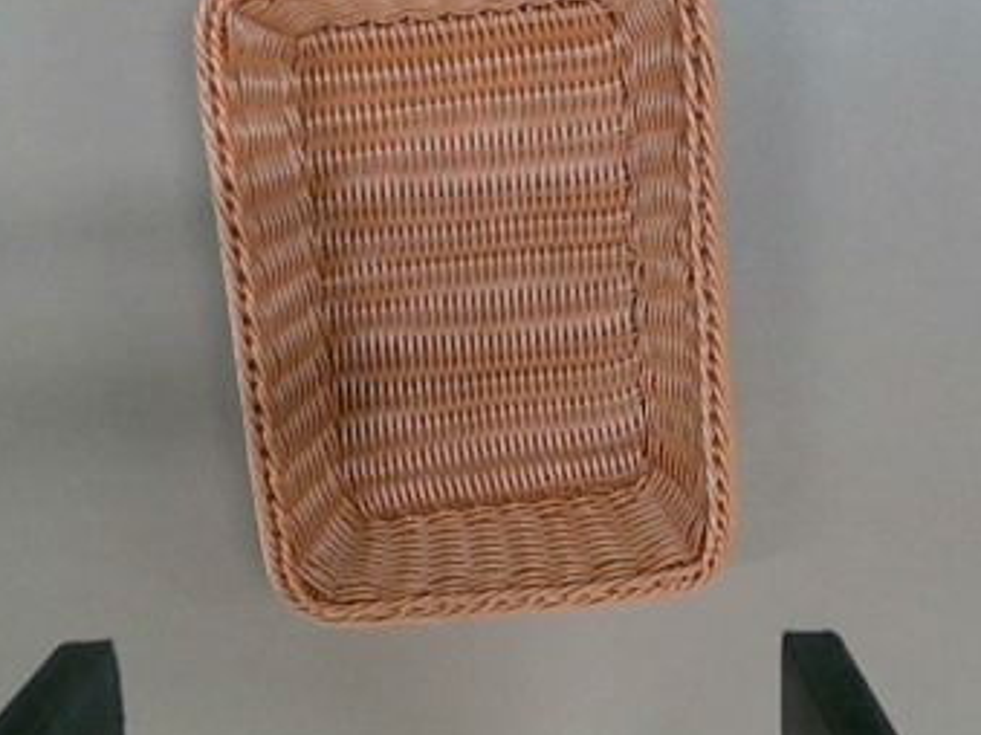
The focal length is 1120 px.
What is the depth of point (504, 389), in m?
0.619
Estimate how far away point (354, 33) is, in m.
0.579
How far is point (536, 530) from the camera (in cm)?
61.1
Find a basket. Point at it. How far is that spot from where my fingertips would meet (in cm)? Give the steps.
Where the fingertips would meet: pixel (453, 655), depth ≈ 16.4 cm
Basket: pixel (458, 134), depth ≈ 59.1 cm
Ahead = object depth - fingertip depth = 59.1 - 16.4 = 42.7 cm
Right of the fingertips ≈ -2.5 cm
Down from the fingertips ≈ -11.9 cm
Distance = sqrt(ahead^2 + right^2 + down^2) = sqrt(42.7^2 + (-2.5)^2 + (-11.9)^2) = 44.4 cm
